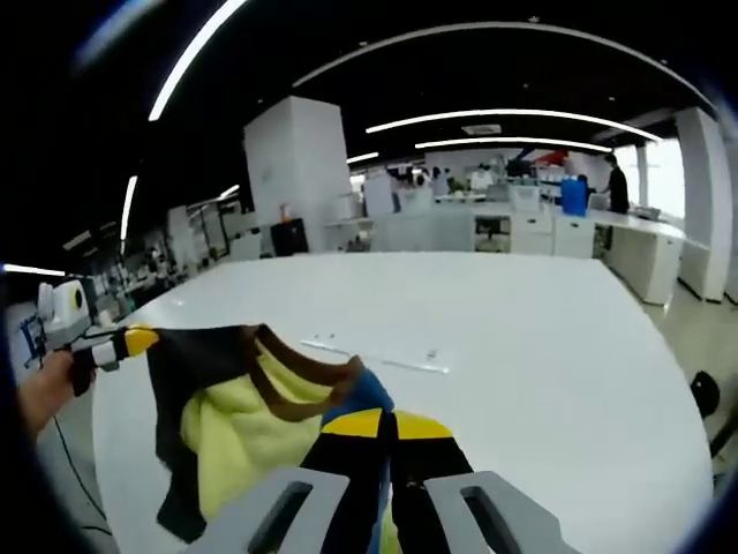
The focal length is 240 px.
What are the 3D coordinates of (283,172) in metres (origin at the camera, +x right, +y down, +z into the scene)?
(-1.288, -1.626, 2.739)

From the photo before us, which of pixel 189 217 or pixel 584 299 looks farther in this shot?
pixel 189 217

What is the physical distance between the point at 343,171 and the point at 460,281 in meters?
3.329

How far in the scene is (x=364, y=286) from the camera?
0.677 meters

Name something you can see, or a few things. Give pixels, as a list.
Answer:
- shirt [243, 428]

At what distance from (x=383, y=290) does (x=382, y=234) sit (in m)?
0.552

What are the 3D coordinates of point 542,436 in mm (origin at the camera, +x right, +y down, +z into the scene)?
(176, 153, 193)

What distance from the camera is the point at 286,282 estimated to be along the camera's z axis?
32.73 inches

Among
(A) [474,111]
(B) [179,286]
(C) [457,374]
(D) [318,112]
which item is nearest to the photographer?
(C) [457,374]

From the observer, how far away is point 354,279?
73.4 centimetres

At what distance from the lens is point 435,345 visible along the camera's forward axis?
0.395 meters

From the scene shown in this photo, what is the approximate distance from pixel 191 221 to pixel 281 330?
5.543 metres

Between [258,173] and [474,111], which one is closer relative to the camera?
[258,173]

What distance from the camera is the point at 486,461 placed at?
0.637 ft

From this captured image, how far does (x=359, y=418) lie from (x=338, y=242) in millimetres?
3101

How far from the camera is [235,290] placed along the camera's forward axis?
0.859 m

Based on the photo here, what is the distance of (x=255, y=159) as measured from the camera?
283.5cm

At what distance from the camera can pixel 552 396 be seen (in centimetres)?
23.5
